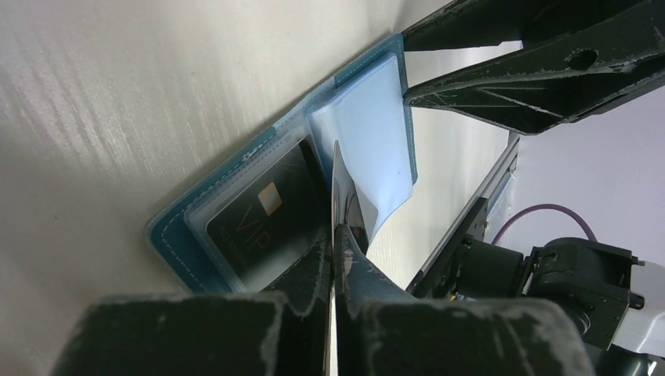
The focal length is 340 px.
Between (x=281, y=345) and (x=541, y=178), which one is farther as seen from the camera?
(x=541, y=178)

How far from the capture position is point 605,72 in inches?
5.40

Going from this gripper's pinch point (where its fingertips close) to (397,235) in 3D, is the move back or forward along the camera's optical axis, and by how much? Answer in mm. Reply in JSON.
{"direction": "forward", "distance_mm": 102}

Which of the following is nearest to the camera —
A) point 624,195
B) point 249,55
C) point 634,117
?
point 249,55

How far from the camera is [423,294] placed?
0.302 metres

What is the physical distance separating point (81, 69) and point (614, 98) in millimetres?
207

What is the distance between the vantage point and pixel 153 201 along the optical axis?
102mm

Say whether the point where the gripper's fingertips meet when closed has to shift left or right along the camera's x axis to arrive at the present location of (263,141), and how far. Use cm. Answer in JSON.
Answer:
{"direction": "left", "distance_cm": 2.6}

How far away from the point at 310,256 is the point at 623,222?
0.634 m

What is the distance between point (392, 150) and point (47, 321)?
0.160 metres

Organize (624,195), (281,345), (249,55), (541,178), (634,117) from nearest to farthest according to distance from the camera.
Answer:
(281,345) → (249,55) → (634,117) → (624,195) → (541,178)

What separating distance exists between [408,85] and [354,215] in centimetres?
9.1

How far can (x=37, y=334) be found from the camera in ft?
0.281

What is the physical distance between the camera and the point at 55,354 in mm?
90

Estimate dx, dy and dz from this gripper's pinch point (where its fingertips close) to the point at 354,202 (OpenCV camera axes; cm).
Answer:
(1.0, -1.2, 1.6)

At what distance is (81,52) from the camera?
0.081 meters

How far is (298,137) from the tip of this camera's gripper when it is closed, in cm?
4.4

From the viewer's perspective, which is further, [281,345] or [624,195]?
[624,195]

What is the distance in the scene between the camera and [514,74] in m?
0.151

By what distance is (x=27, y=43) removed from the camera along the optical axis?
0.241ft

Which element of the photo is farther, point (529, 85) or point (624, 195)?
point (624, 195)

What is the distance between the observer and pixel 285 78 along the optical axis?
13.4 cm

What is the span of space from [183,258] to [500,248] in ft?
1.086

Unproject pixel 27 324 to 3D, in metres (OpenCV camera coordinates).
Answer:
(-0.077, 0.034, 0.084)

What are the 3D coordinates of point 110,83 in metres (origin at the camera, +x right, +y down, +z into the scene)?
(-0.059, -0.027, 0.087)

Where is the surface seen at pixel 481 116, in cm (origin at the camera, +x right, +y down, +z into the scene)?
(8.1, -4.1, 19.2)

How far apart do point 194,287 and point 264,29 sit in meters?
0.093
